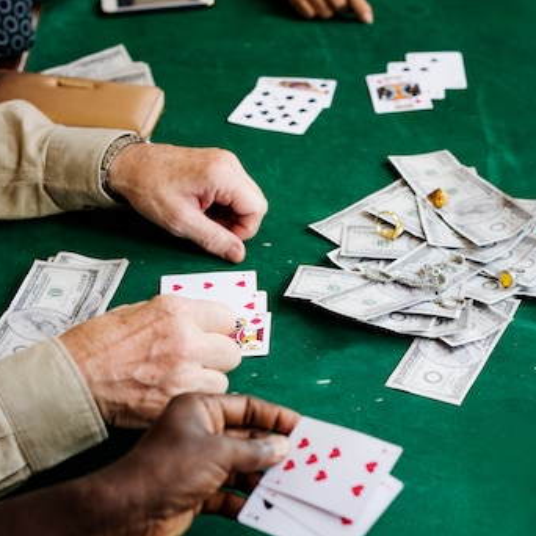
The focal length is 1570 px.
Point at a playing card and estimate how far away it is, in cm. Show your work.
Pixel: (333, 467)
Edge pixels: (267, 470), (391, 467)
Size in the image = √((391 - 267)² + (470 - 467)²) = 124 px
Actual size ≈ 7.9 cm
Distance from the camera = focal length · actual size / size in the image = 1570 · 7.9 / 124 = 100.0 cm
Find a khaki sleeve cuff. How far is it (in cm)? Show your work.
Pixel: (46, 403)
Edge pixels: (18, 354), (74, 453)
Size in the image = √((74 - 18)² + (453 - 354)²) = 114 px
Actual size ≈ 7.5 cm
Distance from the camera = focal length · actual size / size in the image = 1570 · 7.5 / 114 = 103.3 cm
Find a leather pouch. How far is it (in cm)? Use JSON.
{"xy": [80, 99], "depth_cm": 134.6}
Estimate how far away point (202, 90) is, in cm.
141.5
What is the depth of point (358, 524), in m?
0.986
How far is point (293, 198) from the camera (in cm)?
126.9
